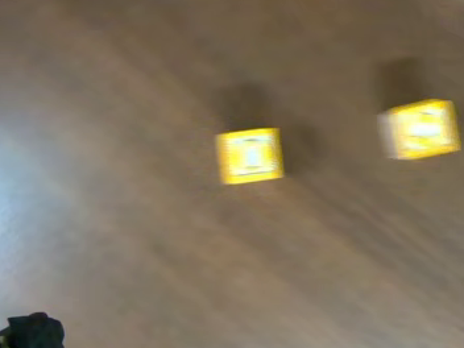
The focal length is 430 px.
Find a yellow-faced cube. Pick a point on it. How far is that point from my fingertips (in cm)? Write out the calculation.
Where the fingertips would meet: pixel (267, 335), depth: about 9.5 cm
Yellow-faced cube: pixel (249, 148), depth: about 25.6 cm
Forward = object depth - fingertip depth = 25.6 - 9.5 = 16.1 cm
Right of the fingertips: about -1.2 cm
Down from the fingertips: about -5.5 cm
Straight-line distance = sqrt(forward^2 + right^2 + down^2) = sqrt(16.1^2 + (-1.2)^2 + (-5.5)^2) = 17.1 cm
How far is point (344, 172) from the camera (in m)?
0.286
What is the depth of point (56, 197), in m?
0.290
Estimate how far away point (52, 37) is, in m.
0.284
